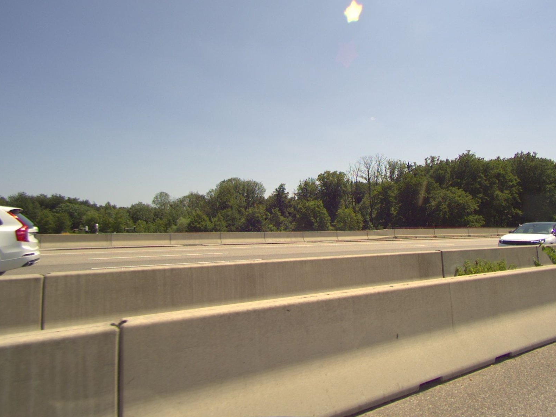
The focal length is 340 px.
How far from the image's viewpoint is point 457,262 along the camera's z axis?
6.42 metres

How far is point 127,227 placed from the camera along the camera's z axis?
883 cm

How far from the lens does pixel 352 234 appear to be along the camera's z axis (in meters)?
30.5

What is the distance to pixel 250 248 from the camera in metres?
17.6

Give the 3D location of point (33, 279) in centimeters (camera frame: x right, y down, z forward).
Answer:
(-564, 157, 799)

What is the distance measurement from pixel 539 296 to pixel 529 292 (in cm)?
23

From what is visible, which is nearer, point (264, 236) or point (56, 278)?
point (56, 278)

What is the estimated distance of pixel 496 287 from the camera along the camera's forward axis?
12.5 feet

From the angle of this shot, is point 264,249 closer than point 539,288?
No

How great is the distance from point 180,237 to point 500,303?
842 inches

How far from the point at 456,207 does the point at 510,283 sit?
8407 cm

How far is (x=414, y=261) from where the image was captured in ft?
19.2

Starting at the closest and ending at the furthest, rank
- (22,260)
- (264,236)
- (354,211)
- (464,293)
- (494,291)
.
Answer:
(464,293)
(494,291)
(22,260)
(264,236)
(354,211)

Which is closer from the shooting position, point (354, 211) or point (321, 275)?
point (321, 275)

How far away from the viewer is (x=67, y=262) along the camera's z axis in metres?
8.05

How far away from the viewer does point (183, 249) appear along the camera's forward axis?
1730 cm

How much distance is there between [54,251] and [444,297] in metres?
8.15

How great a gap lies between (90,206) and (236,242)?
15.5 m

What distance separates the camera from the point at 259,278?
4.39 meters

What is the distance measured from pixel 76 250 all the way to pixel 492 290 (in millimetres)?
8355

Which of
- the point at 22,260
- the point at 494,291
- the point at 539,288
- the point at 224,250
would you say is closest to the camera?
the point at 494,291

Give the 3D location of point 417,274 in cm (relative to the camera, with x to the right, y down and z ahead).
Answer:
(242, 109, 586)

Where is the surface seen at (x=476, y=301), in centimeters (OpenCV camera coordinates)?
(211, 95, 357)
